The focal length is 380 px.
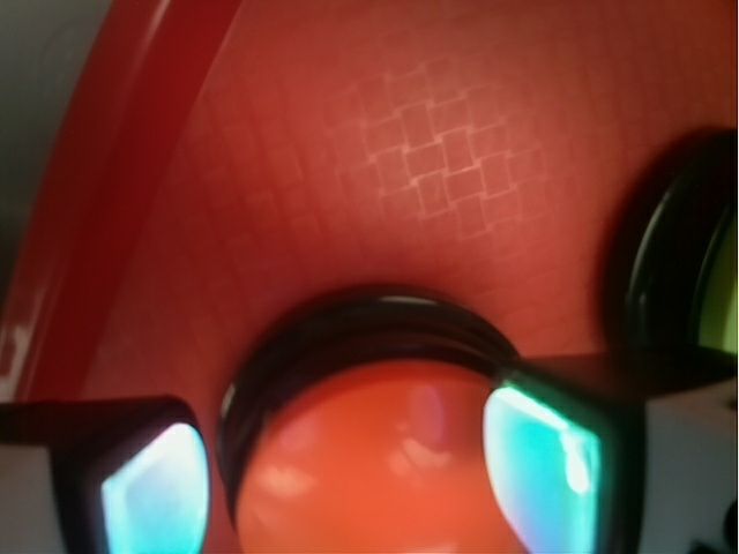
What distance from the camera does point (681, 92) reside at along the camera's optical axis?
90 mm

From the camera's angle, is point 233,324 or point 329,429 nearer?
point 329,429

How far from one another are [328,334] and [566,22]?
91mm

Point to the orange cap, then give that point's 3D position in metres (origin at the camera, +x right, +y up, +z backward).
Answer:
(381, 462), at (0.006, -0.035, -0.073)

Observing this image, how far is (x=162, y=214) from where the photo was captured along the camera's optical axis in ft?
0.284

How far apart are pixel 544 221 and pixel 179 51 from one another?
0.091 meters

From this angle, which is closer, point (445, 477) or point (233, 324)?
point (445, 477)

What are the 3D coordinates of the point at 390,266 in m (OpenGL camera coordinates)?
(0.010, 0.004, -0.096)

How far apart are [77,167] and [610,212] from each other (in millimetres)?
123

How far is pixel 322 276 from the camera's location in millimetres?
95

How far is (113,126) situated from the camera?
6.6 centimetres

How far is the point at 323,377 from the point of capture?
7.1cm

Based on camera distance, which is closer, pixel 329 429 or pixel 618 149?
pixel 329 429

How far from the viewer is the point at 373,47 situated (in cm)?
8.1

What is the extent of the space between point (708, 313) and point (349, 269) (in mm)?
83

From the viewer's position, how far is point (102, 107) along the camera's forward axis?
64 millimetres

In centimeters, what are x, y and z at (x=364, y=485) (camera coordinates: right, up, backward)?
(0.3, -4.0, -7.4)

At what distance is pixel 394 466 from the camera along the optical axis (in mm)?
73
